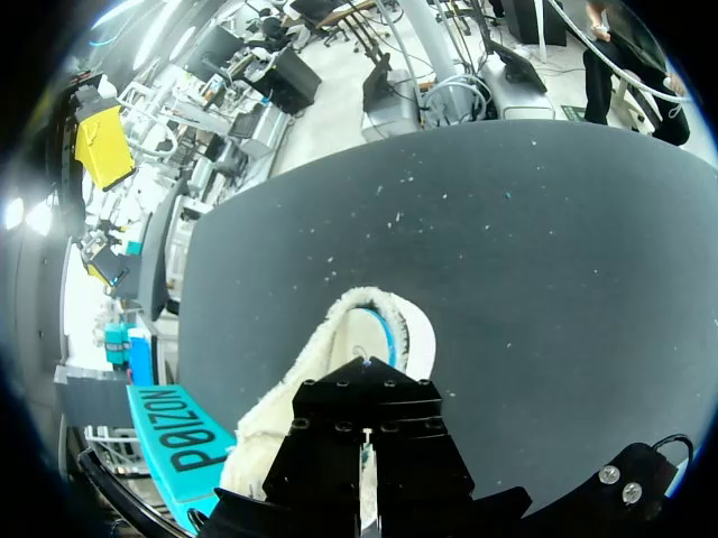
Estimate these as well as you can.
Estimate depth: point (256,298).
1. 0.568 m
2. 1.164 m
3. 0.277 m
4. 0.135 m
Answer:
3.
please estimate depth for point (279,131)
1. 0.659 m
2. 1.026 m
3. 1.597 m
4. 0.423 m
Answer:
3.
From point (327,228), how far is point (256,298)?
1. 0.063 m
2. 0.133 m
Answer:
2.
Depth estimate for point (327,228), please.
1. 1.115 m
2. 0.110 m
3. 0.238 m
4. 0.515 m
Answer:
3.
